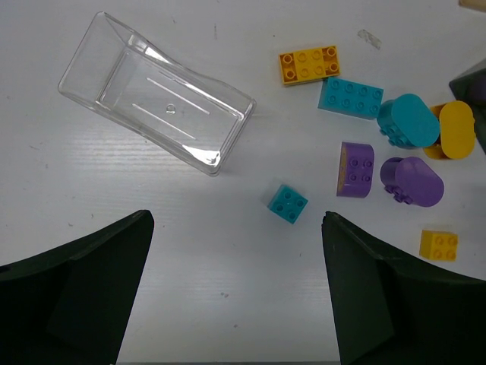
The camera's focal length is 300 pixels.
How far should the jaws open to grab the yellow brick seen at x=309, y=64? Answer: 3.4 cm
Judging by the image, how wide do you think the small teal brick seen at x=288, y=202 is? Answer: 3.4 cm
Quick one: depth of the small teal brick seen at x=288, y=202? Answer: 32.3 cm
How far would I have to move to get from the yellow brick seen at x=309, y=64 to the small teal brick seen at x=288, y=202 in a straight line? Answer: 14.9 cm
